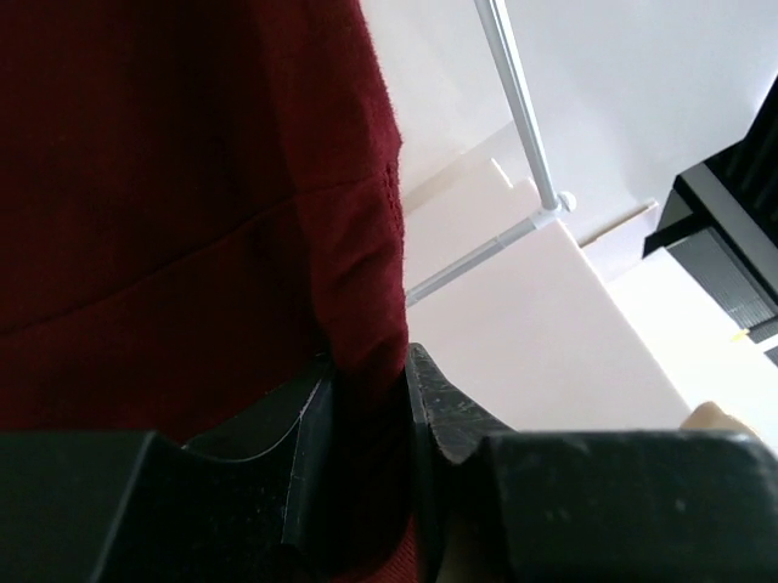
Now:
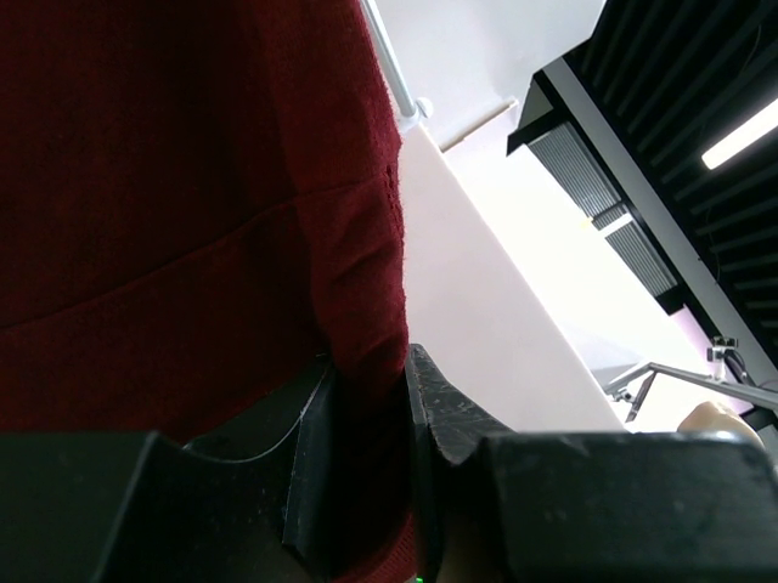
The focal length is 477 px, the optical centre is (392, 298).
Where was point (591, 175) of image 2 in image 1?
[741, 284]
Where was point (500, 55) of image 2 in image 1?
[640, 156]
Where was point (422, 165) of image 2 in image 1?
[558, 260]
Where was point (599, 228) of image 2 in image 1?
[756, 342]
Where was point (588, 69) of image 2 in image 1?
[734, 175]
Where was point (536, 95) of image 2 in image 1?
[676, 198]
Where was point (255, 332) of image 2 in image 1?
moved
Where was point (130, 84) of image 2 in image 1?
moved
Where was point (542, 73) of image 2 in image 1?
[680, 178]
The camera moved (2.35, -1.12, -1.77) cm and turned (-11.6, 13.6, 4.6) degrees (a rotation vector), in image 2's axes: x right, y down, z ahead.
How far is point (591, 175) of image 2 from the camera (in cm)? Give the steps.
Match in image 1: (741, 284)
Lens distortion: small
Corrected for the turn = (741, 284) rotated by (11.6, -13.6, -4.6) degrees = (592, 172)
Parallax in y = 172 - 175 = -3 px, too small to triangulate
Depth by eye ≈ 363.9 cm
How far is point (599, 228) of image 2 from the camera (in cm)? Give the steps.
Match in image 1: (756, 342)
Lens distortion: small
Corrected for the turn = (756, 342) rotated by (11.6, -13.6, -4.6) degrees = (602, 224)
Parallax in y = 224 - 228 = -4 px, too small to triangulate
Depth by eye ≈ 363.7 cm
